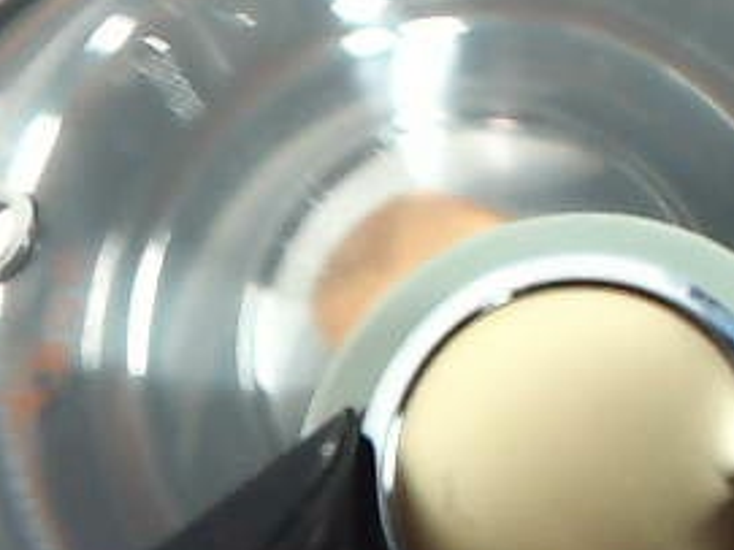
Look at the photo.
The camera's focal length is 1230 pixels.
Q1. Any idea how far point 564,321 is from point 667,234? [centimeters] Leave out the unit.
A1. 1.8

Q2. need distance point 28,272 to point 377,461
[centimeters] Leave out the unit.
A2. 9.6

Q3. More than 40 cm between the camera and point 28,272? Answer yes or no.
A3. no

Q4. the depth at point 564,321? [centimeters] Leave out the unit.
A4. 11.7

